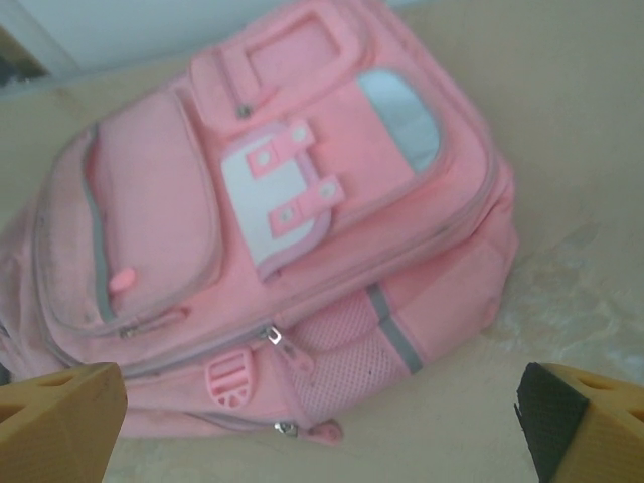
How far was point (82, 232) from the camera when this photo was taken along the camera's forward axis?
313 millimetres

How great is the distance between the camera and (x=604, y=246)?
0.928ft

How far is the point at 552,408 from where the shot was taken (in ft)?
0.268

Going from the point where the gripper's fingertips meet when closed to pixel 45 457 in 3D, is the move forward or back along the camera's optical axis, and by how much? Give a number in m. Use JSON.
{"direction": "back", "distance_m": 0.024}

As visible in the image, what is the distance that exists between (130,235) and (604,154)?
1.249ft

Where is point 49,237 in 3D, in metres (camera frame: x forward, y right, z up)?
(0.320, -0.225, 0.002)

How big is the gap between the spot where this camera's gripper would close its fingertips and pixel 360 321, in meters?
0.160

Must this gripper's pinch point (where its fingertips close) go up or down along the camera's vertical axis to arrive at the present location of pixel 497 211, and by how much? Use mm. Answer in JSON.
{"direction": "up", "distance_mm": 54}

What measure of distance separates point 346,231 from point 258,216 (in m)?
0.064

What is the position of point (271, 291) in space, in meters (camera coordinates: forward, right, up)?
(0.254, -0.034, -0.033)

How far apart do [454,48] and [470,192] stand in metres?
0.243

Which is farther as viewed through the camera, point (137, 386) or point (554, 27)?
point (554, 27)

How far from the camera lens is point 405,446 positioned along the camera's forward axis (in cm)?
25.8

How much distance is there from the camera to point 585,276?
10.91 inches

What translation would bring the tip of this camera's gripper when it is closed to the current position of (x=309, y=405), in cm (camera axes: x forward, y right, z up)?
(14.8, -1.0, -6.6)

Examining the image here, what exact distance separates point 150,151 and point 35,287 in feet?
0.456

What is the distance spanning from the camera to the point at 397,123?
0.268 meters

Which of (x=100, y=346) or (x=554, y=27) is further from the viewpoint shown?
(x=554, y=27)

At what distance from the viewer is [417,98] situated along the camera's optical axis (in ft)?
0.891

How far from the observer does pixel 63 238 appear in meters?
0.316

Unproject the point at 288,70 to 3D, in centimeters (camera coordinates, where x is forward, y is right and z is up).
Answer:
(31.3, -2.8, 13.5)

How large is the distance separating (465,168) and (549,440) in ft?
0.635

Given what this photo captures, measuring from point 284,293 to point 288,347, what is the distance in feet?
0.111

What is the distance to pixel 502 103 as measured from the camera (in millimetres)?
364
